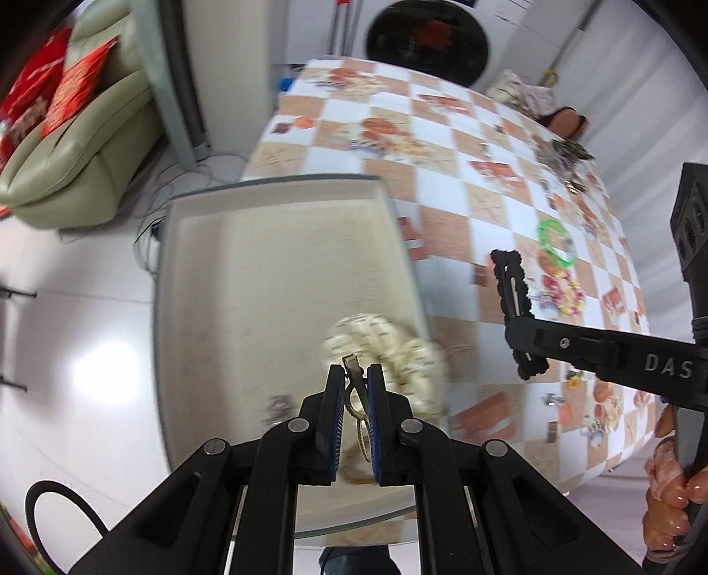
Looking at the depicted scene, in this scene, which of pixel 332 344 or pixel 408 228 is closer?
pixel 332 344

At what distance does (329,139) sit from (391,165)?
3.35 inches

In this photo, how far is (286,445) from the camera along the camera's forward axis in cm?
6.9

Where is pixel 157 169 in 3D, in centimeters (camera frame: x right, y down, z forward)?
(-88.0, -58.8, 85.8)

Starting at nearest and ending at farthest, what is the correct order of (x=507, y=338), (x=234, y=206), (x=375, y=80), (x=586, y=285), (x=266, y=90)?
(x=507, y=338) < (x=234, y=206) < (x=586, y=285) < (x=375, y=80) < (x=266, y=90)

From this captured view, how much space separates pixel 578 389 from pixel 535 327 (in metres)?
0.251

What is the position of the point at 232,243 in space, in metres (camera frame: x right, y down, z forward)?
(-0.116, -0.054, 0.232)

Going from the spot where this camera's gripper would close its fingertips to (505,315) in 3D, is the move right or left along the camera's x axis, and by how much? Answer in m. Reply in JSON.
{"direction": "right", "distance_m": 0.088}

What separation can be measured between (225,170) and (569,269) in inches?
44.97

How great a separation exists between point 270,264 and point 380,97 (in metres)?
0.345

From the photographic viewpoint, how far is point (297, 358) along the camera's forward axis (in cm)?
20.9

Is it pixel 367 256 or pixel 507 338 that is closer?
pixel 507 338

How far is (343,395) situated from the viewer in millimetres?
103

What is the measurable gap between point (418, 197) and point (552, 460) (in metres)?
0.351

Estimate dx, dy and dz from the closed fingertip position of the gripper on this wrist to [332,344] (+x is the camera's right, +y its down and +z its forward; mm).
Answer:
(-18, -3, 77)

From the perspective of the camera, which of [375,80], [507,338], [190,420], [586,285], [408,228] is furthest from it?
[375,80]

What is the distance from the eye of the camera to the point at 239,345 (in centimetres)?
20.3

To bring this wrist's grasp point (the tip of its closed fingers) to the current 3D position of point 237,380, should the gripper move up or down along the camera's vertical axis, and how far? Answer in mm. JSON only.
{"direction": "down", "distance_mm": 27}

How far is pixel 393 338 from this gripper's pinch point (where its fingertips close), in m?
0.083

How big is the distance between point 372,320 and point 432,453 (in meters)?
0.154

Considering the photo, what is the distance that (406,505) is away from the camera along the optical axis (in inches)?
6.45

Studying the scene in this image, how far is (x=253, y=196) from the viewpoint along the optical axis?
0.235 m

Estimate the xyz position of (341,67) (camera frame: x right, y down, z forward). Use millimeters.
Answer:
(-29, -439, 371)

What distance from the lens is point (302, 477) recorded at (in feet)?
0.217

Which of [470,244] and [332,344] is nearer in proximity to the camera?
[332,344]

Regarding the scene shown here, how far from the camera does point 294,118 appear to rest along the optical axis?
1.000 feet

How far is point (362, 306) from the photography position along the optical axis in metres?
0.235
